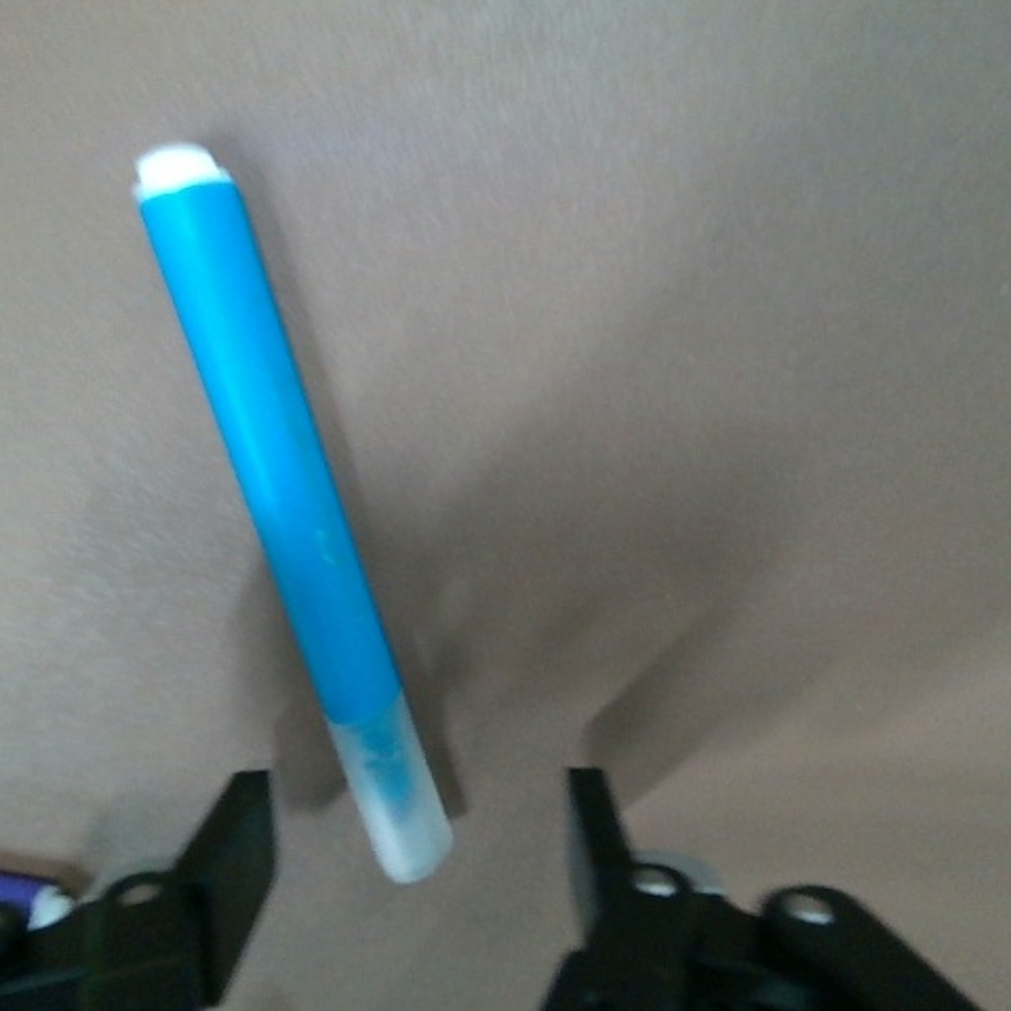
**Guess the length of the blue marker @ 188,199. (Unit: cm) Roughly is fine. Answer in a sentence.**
The estimated length of the blue marker @ 188,199 is 13 cm.

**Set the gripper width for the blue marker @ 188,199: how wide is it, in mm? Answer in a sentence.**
From the image, the width of the blue marker @ 188,199 is estimated at 14 mm.

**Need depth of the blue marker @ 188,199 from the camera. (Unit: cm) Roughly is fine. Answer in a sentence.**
From where the picture was taken, the blue marker @ 188,199 is about 12 cm away.

